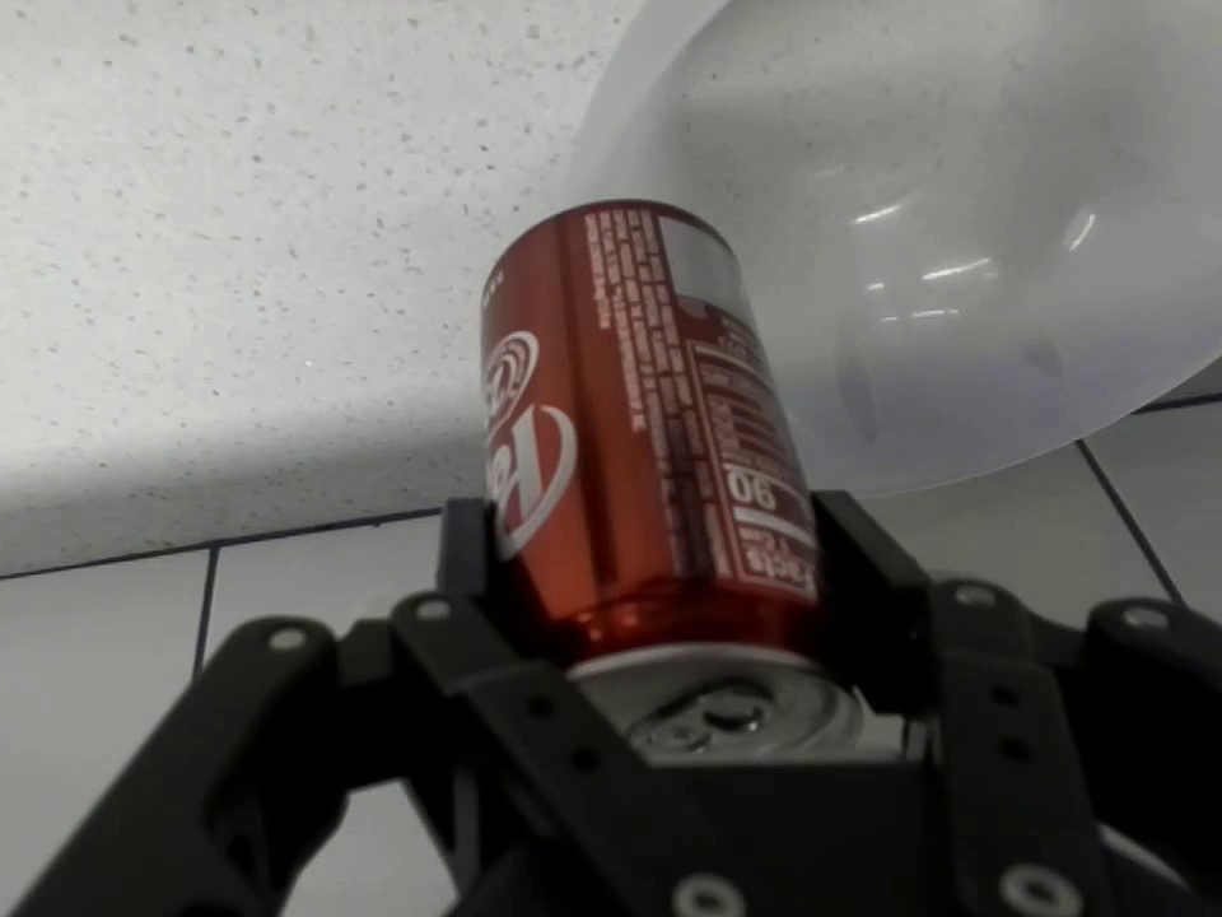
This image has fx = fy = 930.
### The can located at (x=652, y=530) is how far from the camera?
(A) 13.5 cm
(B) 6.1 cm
A

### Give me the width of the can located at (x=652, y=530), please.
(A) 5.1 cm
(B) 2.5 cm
A

